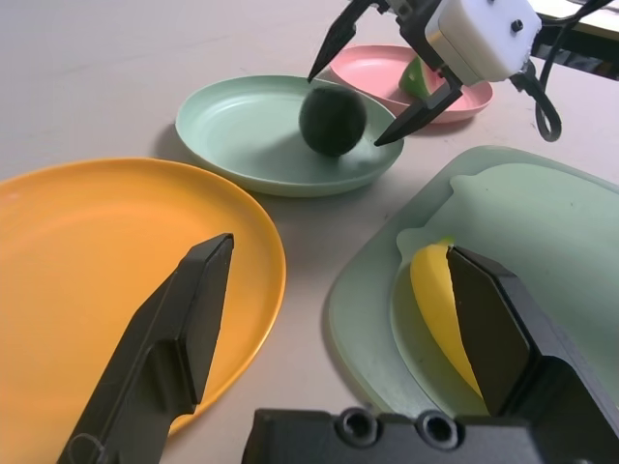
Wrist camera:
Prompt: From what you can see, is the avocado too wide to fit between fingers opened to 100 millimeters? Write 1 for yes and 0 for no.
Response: 0

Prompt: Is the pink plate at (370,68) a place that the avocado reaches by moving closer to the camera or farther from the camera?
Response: farther

